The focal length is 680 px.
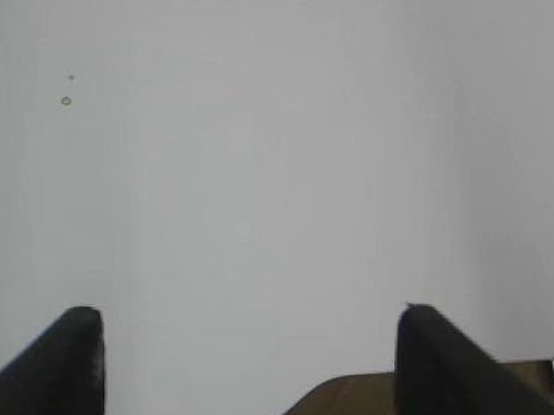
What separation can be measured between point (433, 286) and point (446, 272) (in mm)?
14

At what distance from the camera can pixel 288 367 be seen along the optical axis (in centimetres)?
42.1

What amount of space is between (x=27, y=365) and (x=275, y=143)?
1.239 ft

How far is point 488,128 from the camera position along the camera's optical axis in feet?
1.669

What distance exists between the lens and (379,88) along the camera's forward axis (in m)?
0.499

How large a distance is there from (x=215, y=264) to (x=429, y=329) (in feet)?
1.073

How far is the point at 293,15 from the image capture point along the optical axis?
0.502 meters

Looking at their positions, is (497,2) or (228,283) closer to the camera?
(228,283)

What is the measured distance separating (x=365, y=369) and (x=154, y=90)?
0.227m

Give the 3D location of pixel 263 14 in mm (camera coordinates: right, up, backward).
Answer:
(-10, 142, -496)

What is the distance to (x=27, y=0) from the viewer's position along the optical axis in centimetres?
45.6

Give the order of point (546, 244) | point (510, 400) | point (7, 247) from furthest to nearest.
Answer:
point (546, 244) > point (7, 247) > point (510, 400)

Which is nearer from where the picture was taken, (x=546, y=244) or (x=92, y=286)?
(x=92, y=286)

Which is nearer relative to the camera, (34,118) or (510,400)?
(510,400)

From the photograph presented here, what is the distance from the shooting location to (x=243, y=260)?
43.5 centimetres

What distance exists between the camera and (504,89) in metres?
0.523

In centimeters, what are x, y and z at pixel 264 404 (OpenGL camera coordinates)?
(-0.8, -11.6, -41.1)

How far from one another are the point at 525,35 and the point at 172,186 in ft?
1.010

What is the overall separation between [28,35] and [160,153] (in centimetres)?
12.1

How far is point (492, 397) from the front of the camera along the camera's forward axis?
0.089 meters

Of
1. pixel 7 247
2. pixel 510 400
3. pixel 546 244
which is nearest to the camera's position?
pixel 510 400

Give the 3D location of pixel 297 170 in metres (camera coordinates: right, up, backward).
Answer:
(0.014, 0.025, -0.463)

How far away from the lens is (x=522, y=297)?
472 mm
